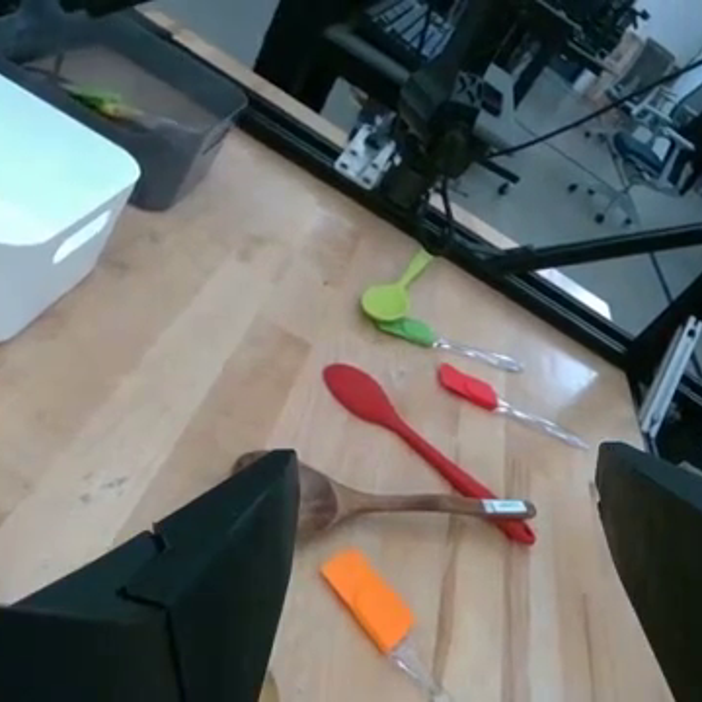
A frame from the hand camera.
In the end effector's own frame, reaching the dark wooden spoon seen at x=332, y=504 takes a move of 4.1 centimeters left, 15.3 centimeters down and 22.3 centimeters forward.
